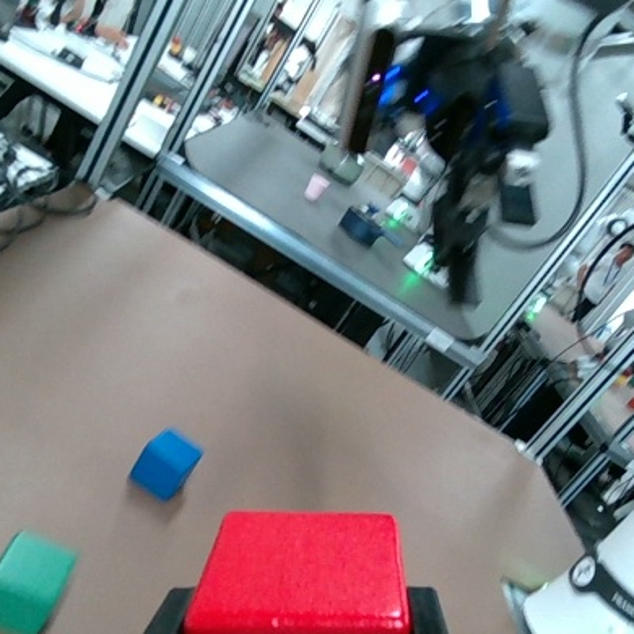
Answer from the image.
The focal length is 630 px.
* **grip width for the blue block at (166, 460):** 0.054m.
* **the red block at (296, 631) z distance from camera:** 0.129m.
